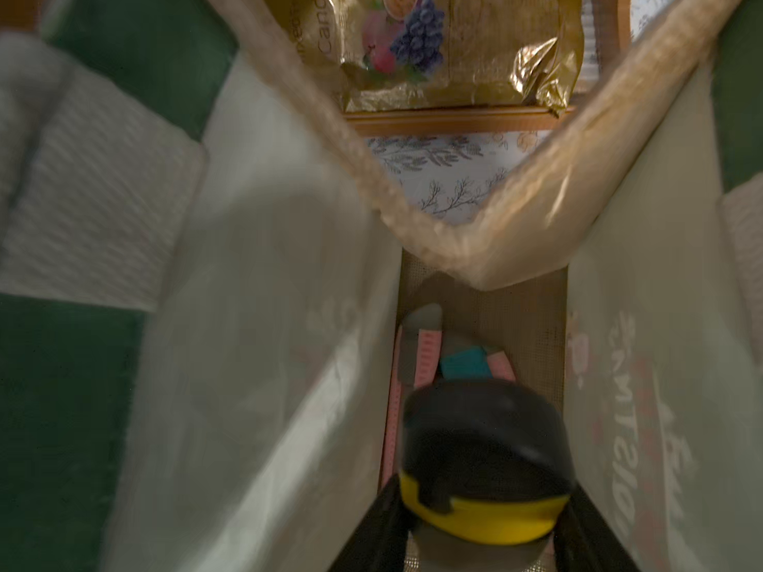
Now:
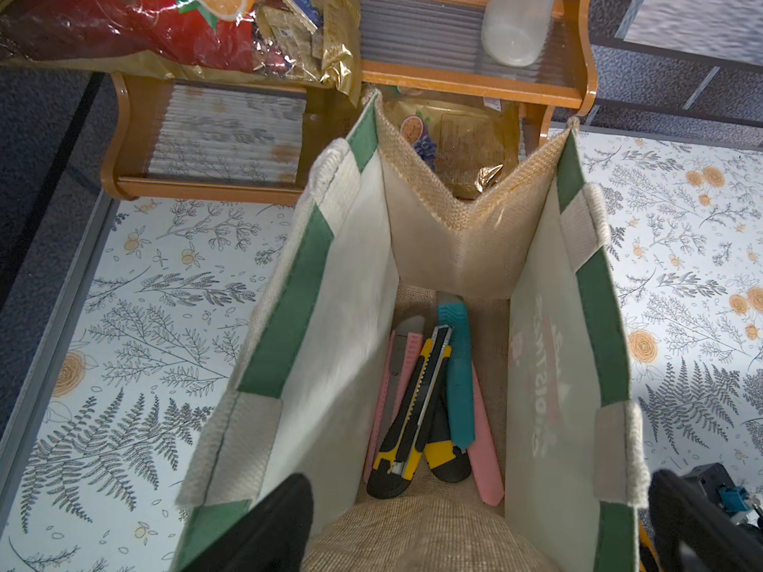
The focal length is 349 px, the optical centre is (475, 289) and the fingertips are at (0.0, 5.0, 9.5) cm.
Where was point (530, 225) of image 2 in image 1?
[618, 171]
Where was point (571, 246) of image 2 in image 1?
out of view
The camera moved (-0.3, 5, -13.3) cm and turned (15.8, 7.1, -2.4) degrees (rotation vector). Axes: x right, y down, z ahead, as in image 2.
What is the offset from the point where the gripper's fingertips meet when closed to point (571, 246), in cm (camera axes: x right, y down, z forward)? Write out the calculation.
In image 1: out of view, so can't triangulate
Estimated depth ≈ 21.3 cm
Right of the camera = (x − centre x) × depth ÷ focal length = (571 − 475) × 21.3 ÷ 349 = 5.9 cm
Down from the camera = (y − centre y) × depth ÷ focal length = (246 − 289) × 21.3 ÷ 349 = -2.6 cm
From the fingertips = (right, down, depth) − fingertips = (5.9, -2.6, 21.3) − (0.0, 5.0, 9.5) = (5.9, -7.6, 11.8) cm
If I closed now, would that point be between the fingertips? no
